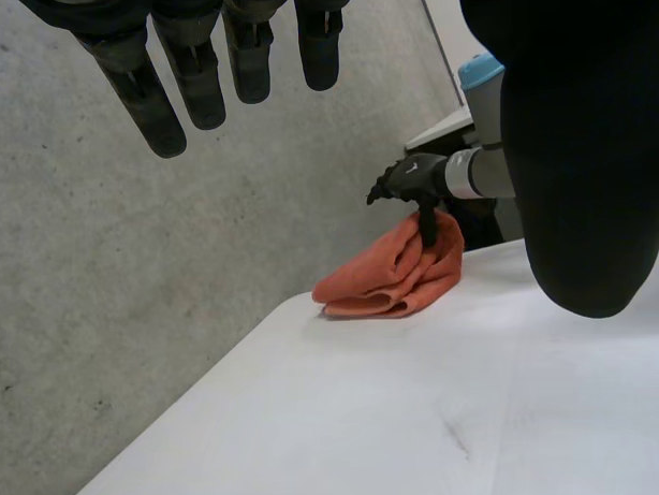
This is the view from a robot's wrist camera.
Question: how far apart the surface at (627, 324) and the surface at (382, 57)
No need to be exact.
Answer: 5 ft

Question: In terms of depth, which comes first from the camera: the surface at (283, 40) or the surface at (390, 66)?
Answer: the surface at (283, 40)

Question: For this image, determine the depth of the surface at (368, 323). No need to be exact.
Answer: 2 ft

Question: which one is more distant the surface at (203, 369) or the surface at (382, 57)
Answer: the surface at (382, 57)

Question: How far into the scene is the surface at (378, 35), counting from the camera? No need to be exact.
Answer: 6 ft

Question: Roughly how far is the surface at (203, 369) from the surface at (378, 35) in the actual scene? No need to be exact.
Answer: 5 ft

